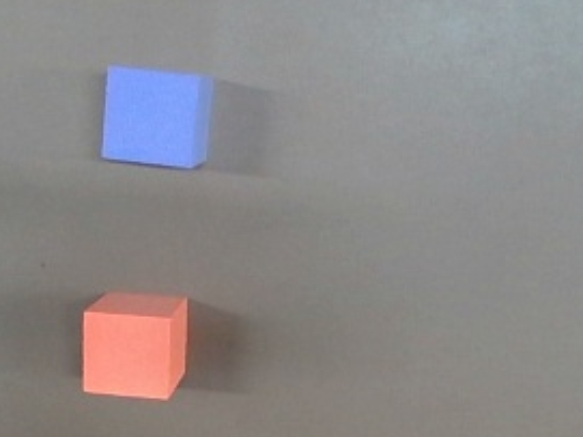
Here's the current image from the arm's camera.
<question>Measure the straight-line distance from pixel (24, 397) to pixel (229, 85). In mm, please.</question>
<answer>Best guess: 298mm.</answer>
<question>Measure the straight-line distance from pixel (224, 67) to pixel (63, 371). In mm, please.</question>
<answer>Best guess: 269mm.</answer>
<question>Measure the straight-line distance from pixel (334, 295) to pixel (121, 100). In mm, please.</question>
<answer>Best guess: 209mm.</answer>
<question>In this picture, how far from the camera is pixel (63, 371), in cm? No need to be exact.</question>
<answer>66cm, roughly.</answer>
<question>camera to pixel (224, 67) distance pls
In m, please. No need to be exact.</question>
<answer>Maybe 0.61m.</answer>
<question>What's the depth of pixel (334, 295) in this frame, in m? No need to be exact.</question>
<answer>0.62m.</answer>
